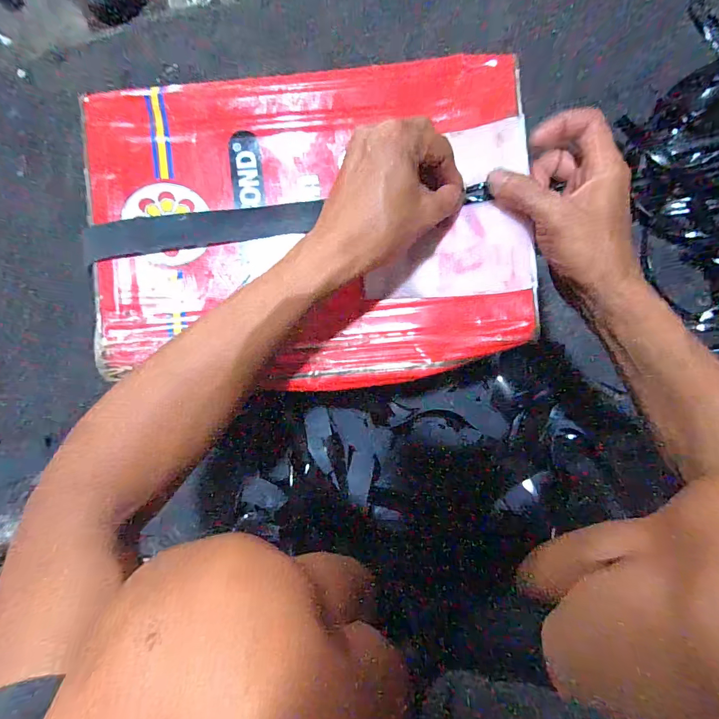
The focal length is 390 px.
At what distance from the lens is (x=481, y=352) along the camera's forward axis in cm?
32.1

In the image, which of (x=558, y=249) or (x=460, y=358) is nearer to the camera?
(x=558, y=249)

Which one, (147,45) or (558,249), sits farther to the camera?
(147,45)

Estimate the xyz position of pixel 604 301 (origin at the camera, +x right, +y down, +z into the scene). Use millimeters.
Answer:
(169, -40, 272)

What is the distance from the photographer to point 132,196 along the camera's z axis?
31.8cm

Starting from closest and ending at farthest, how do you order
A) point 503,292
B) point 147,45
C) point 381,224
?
point 381,224 < point 503,292 < point 147,45

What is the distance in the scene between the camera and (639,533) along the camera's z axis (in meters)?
0.204

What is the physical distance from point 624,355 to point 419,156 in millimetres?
207

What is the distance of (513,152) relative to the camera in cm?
30.7

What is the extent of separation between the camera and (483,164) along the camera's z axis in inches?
12.50

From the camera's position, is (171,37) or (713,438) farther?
(171,37)

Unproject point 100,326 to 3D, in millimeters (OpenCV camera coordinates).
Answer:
(-201, -26, 305)

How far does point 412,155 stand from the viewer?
0.254 meters

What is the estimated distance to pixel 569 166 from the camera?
30.5cm

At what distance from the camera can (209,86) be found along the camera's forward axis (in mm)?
322

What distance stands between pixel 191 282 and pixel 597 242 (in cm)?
30.5

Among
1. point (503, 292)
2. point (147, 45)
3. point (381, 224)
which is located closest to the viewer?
point (381, 224)

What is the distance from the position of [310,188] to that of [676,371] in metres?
0.310

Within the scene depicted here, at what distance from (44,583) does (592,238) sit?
37.8cm

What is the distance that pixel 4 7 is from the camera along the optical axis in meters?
0.585

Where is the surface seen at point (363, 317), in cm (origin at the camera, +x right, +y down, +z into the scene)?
(0.4, -3.6, 33.6)

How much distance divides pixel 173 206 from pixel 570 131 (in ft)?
1.023

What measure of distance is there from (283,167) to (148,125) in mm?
113
